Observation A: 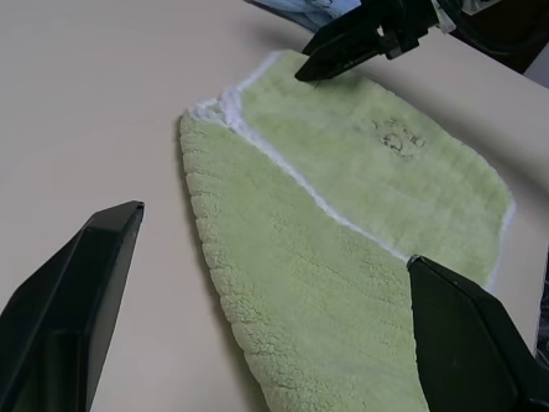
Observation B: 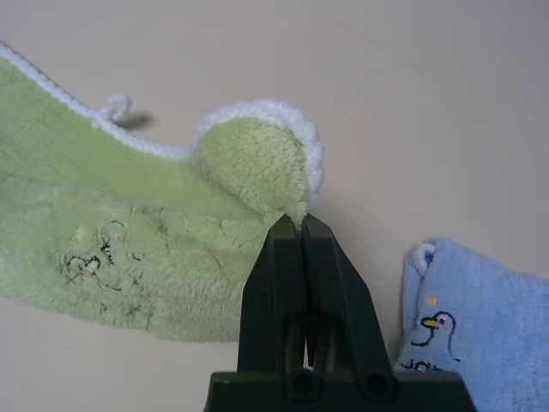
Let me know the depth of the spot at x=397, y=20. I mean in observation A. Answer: 42.0 cm
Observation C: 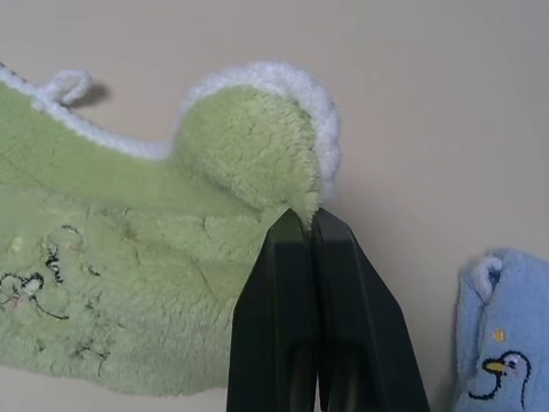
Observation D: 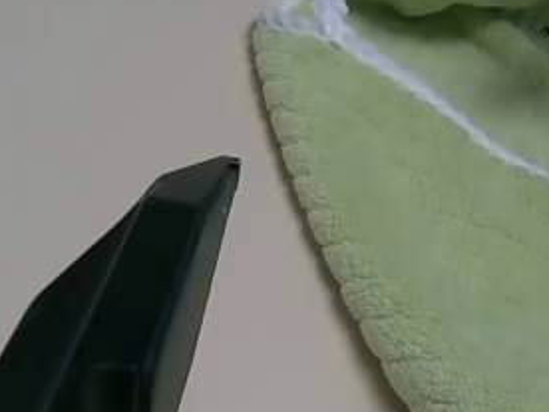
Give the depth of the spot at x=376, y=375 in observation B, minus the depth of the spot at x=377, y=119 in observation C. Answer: -23.4 cm
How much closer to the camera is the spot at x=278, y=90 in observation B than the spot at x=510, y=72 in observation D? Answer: 6.4 cm
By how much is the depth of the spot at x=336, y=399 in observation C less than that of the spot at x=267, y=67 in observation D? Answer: 27.3 cm
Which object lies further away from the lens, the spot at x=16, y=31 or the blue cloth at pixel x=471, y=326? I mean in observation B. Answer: the spot at x=16, y=31
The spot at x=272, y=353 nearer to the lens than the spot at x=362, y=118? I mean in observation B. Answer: yes
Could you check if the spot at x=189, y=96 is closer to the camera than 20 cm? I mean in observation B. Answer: no
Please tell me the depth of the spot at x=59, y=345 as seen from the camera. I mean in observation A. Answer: 7.4 cm
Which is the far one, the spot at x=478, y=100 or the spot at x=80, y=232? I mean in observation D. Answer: the spot at x=478, y=100
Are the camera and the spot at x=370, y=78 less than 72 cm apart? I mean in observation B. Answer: yes
